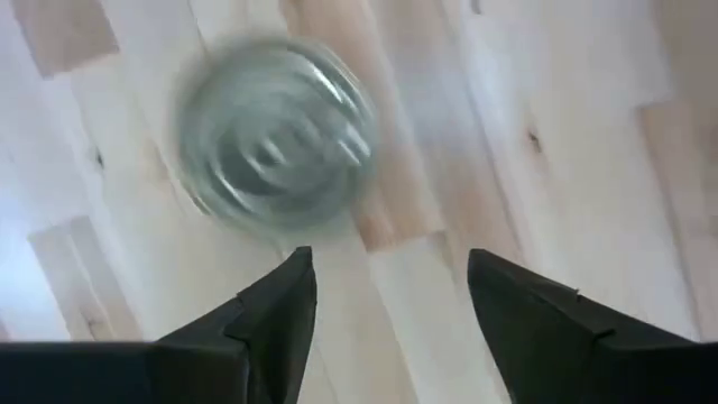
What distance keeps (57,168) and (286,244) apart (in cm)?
13.3

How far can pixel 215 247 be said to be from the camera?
199 millimetres

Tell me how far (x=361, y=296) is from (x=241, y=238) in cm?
7.3

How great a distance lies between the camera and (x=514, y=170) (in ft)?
0.62

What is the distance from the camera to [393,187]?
192 mm

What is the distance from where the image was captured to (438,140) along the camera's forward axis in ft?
0.62

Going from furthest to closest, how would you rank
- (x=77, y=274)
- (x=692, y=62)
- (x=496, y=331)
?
(x=77, y=274)
(x=692, y=62)
(x=496, y=331)

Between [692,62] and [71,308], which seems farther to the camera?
[71,308]

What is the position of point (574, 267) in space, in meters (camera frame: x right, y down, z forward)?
(0.113, 0.033, 0.194)

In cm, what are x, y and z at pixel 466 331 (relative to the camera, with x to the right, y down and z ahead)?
(5.6, 7.0, 20.0)

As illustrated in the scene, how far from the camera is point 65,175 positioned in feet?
0.65

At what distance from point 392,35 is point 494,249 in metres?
0.12

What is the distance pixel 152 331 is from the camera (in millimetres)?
206

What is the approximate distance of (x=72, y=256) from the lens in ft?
0.67

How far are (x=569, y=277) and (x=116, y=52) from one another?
0.885ft

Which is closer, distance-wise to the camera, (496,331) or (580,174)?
(496,331)

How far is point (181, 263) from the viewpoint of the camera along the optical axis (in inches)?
7.91

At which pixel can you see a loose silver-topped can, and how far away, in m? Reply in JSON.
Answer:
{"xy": [278, 135], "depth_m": 0.191}
